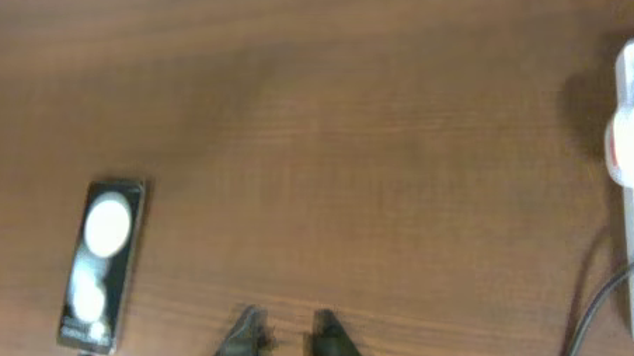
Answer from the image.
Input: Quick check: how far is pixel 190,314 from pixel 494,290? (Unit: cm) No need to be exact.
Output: 26 centimetres.
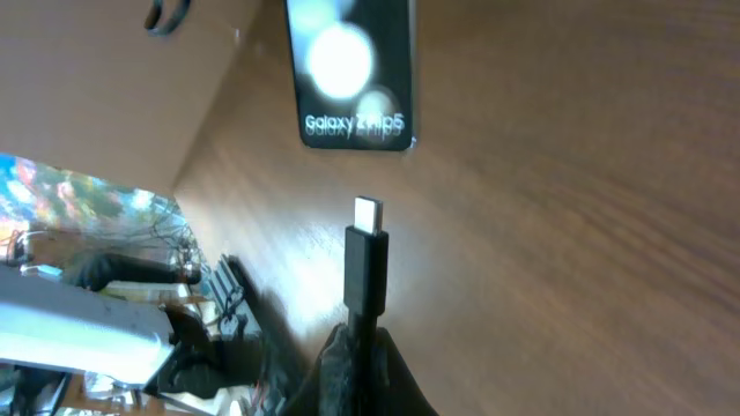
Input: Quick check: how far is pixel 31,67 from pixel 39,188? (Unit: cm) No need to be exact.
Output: 186 centimetres.
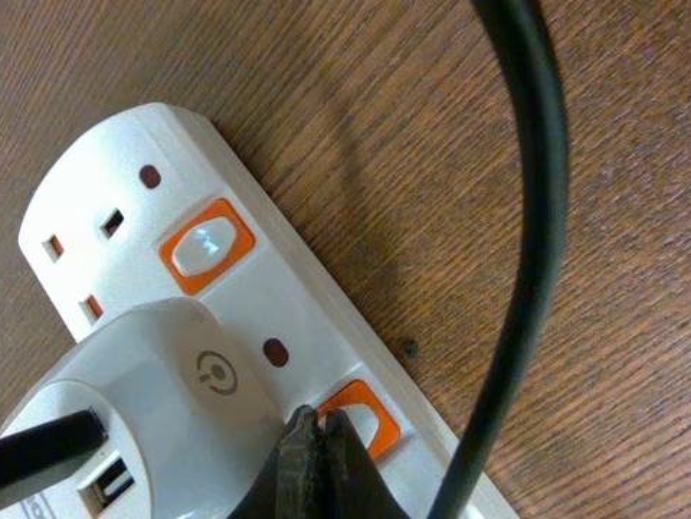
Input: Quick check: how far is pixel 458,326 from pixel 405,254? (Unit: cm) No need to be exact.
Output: 2 centimetres.
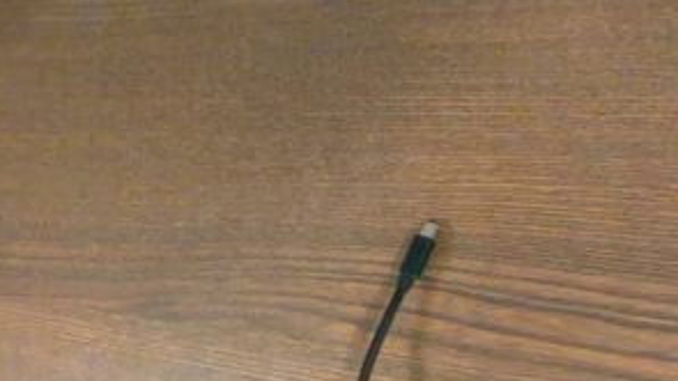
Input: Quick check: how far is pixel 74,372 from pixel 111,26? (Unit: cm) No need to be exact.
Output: 20 centimetres.
